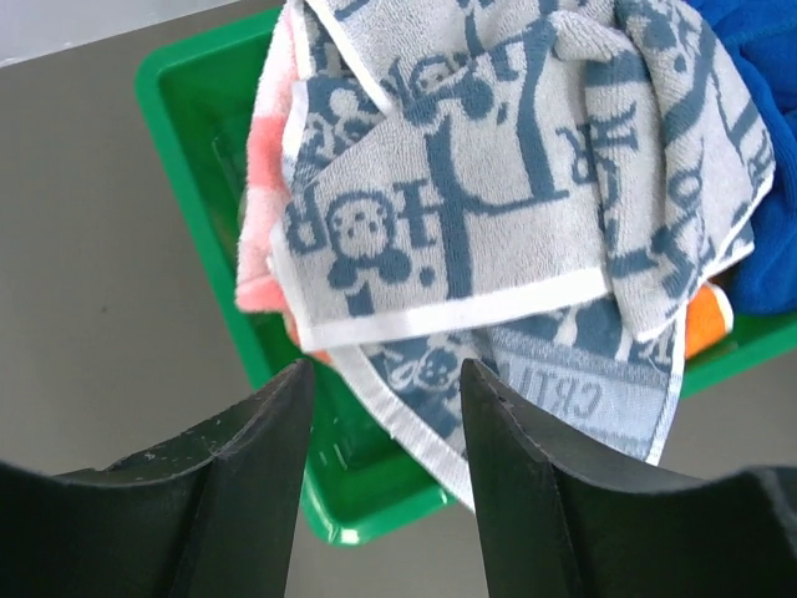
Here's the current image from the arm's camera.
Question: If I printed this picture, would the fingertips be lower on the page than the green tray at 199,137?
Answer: yes

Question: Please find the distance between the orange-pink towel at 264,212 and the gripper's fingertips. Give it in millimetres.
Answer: 101 millimetres

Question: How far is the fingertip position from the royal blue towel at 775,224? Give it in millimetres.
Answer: 230 millimetres

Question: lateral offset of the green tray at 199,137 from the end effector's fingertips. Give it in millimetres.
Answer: left 100 millimetres

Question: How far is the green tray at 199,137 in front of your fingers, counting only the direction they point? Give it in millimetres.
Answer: 151 millimetres

